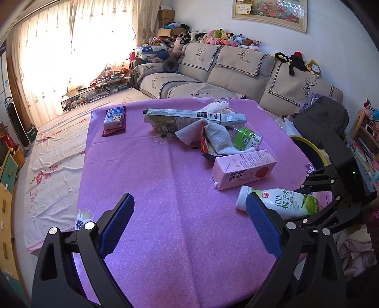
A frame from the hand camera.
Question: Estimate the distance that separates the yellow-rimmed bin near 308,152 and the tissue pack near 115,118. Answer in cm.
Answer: 76.1 centimeters.

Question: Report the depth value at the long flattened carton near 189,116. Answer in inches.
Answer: 11.3 inches.

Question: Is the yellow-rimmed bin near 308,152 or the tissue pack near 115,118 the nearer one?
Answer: The tissue pack.

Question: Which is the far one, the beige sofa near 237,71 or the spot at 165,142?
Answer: The beige sofa near 237,71.

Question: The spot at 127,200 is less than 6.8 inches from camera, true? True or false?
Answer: True.

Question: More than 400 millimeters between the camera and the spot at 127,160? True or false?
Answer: False.

